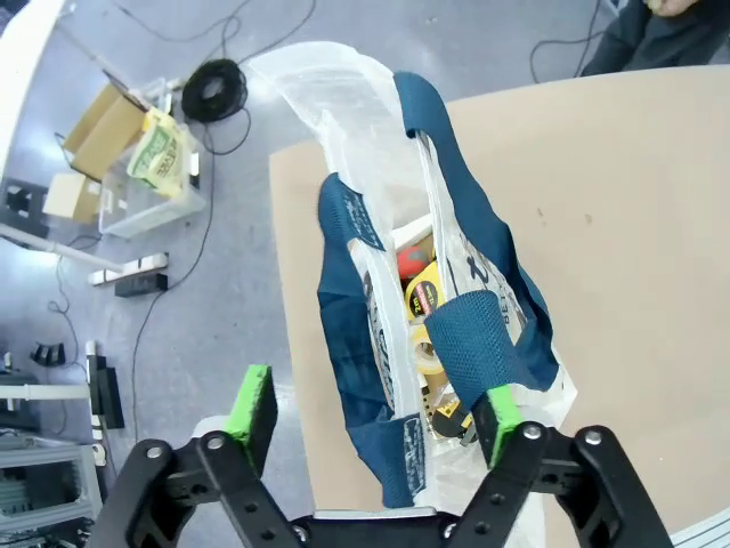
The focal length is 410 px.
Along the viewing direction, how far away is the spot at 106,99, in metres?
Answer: 1.54 m
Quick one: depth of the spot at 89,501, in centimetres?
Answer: 144 cm
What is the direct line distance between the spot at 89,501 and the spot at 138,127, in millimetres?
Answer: 1791 mm
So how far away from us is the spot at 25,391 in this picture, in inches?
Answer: 50 in
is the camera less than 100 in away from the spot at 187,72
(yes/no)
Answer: yes
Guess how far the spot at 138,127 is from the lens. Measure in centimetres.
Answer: 166 cm
